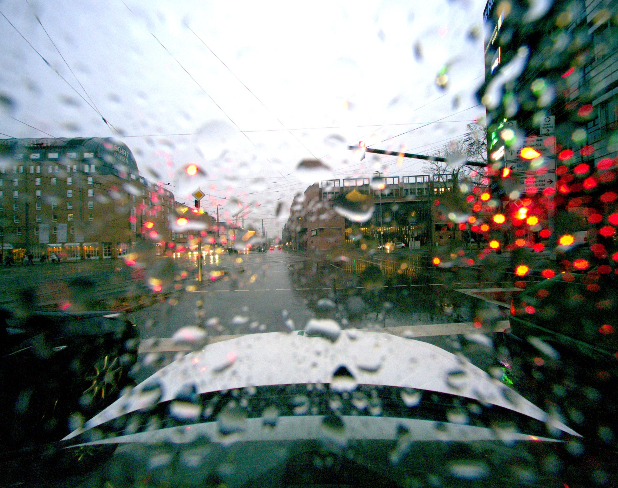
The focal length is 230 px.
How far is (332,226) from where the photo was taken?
6667cm

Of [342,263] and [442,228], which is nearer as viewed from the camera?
[342,263]

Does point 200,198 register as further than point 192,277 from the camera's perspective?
No

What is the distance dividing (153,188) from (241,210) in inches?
143

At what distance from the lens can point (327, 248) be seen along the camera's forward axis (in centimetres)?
6680

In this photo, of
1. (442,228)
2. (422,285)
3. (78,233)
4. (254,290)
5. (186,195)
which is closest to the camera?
(254,290)

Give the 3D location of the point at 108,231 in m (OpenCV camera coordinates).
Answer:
(-46.65, -2.48, 52.62)

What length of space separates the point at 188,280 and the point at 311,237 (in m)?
66.2

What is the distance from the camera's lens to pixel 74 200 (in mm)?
52504

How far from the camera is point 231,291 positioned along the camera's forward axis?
25.2 feet

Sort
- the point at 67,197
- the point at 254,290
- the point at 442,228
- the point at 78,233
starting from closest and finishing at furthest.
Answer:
the point at 254,290 → the point at 78,233 → the point at 67,197 → the point at 442,228

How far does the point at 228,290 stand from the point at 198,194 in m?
5.29

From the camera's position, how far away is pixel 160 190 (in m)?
9.93

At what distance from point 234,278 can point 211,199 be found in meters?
3.81

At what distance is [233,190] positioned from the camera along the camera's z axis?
36.4ft

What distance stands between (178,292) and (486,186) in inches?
621

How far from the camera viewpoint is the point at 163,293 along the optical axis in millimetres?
7422

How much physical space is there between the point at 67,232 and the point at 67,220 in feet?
9.41

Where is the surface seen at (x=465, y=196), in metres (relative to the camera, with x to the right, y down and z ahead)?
(8.80, -2.64, 13.42)

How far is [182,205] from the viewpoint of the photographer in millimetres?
10389

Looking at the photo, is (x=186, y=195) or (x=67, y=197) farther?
(x=67, y=197)

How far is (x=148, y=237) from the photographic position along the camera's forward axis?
67071 mm

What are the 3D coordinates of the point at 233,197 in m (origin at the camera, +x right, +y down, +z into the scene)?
(-3.80, -2.10, 10.97)
